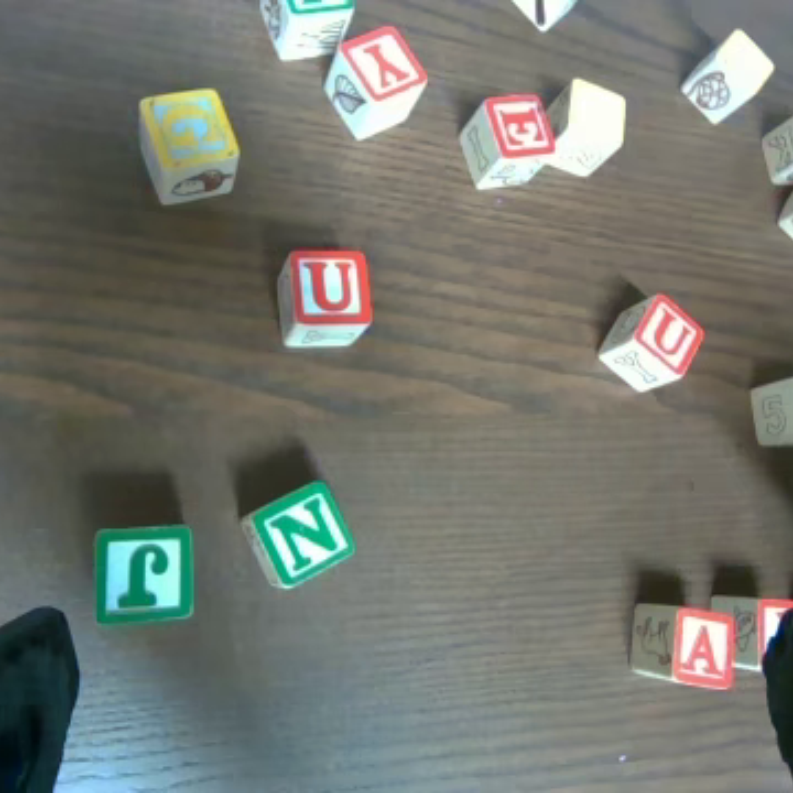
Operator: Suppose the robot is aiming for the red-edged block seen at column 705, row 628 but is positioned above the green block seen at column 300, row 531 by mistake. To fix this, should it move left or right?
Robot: right
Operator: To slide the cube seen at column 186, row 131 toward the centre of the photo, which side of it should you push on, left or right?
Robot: left
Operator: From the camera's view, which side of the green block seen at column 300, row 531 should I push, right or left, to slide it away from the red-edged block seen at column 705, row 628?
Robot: right
